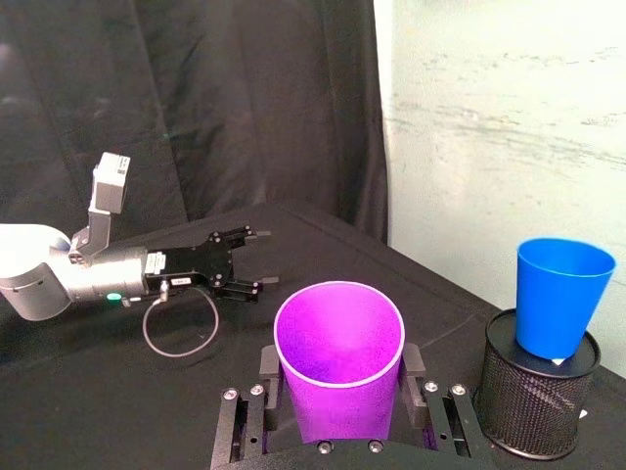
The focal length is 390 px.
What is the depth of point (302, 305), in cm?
16.5
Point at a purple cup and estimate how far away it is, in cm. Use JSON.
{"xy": [339, 366], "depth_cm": 18.1}
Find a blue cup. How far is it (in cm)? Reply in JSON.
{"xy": [560, 296], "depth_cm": 26.9}
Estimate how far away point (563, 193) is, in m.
0.654
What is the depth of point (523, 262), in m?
0.284
